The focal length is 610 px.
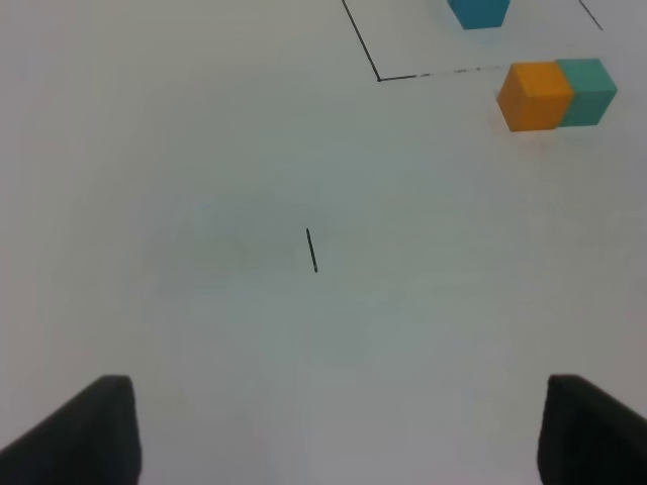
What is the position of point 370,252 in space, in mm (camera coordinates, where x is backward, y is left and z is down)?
(-437, -34, 9)

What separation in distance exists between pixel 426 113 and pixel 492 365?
0.229 metres

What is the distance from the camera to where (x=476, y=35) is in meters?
0.589

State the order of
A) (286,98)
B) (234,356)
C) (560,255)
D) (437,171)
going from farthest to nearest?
1. (286,98)
2. (437,171)
3. (560,255)
4. (234,356)

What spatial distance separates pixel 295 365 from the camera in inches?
15.12

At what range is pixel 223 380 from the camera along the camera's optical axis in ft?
1.232

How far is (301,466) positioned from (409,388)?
0.081 metres

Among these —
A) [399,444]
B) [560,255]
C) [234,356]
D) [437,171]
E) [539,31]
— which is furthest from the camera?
[539,31]

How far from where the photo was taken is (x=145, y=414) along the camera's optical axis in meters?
0.360

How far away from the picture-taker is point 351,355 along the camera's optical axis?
39.0 centimetres

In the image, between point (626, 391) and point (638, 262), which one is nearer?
point (626, 391)

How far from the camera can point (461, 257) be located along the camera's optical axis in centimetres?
44.0

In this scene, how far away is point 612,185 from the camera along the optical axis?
0.488 meters

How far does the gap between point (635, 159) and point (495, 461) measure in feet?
0.951

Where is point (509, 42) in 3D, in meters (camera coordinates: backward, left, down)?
(-0.585, -0.176, -0.185)

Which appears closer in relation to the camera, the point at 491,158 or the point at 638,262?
the point at 638,262

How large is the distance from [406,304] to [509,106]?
0.216 metres

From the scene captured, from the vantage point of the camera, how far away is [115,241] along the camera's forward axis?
429 mm

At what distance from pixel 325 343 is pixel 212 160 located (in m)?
0.176

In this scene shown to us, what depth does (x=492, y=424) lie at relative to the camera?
37.0 cm

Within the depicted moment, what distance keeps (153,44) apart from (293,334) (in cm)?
31.2

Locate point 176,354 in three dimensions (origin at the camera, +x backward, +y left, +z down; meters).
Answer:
(-0.383, 0.091, 0.071)

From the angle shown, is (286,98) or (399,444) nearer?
(399,444)
